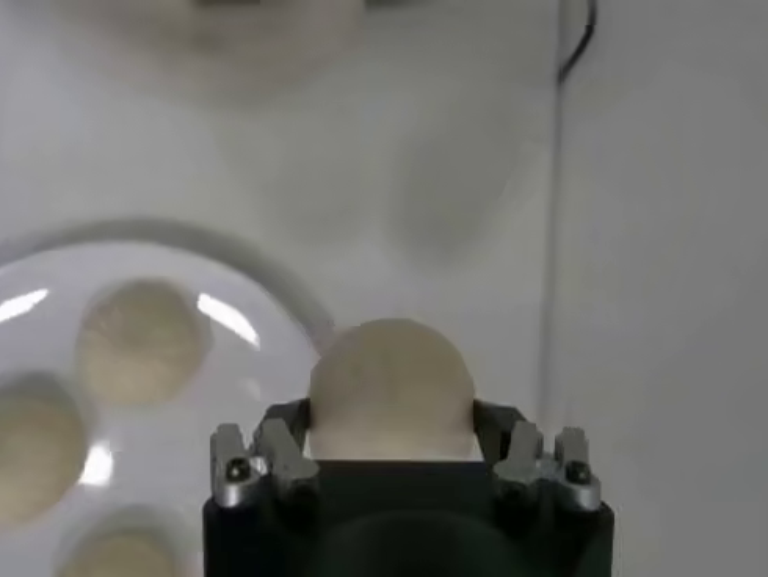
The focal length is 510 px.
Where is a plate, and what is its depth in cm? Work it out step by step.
Position in the image: (0, 331)
Opposite edges: (87, 245), (87, 533)
Size in the image = 533 - 245 = 288 px
Physical size ~ 21.5 cm
Distance from the camera = focal length * physical size / size in the image = 510 * 21.5 / 288 = 38.1 cm
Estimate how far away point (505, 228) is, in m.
0.50
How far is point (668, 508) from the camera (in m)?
0.52
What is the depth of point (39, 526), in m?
0.37
